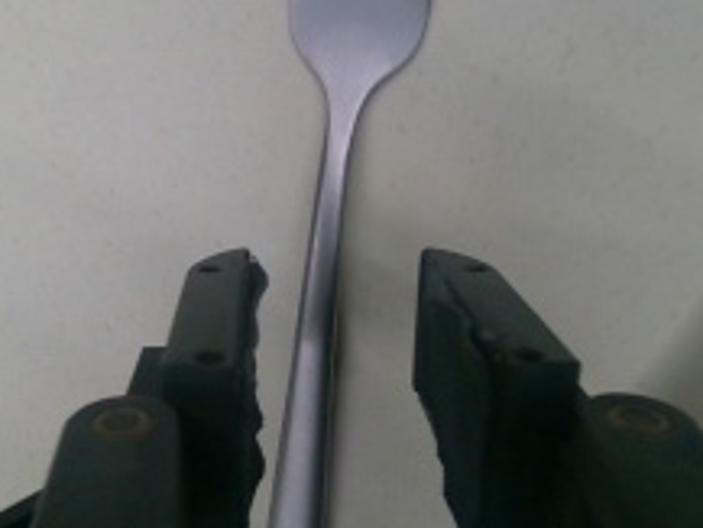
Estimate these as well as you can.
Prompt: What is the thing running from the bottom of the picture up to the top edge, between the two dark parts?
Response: It is a silver metal utensil, such as a fork or spoon, with the end of its head out of view.

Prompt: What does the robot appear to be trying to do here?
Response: It appears to be lining up its open gripper to pick up a metal eating utensil by the handle.

Prompt: If I'm looking through this camera, how far away is the fork seen at <335, 170> in centimeters? Answer in JSON.
Response: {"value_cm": 12.7}

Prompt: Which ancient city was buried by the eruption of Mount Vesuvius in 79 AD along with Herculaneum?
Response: Pompeii was buried along with Herculaneum.

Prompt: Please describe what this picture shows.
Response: A silver metal utensil lies on a plain, pale surface, with its head cut off by the top of the picture. Two dark gripper fingers reach in from the bottom, one on each side of the handle. Nothing else stands out on the surface.

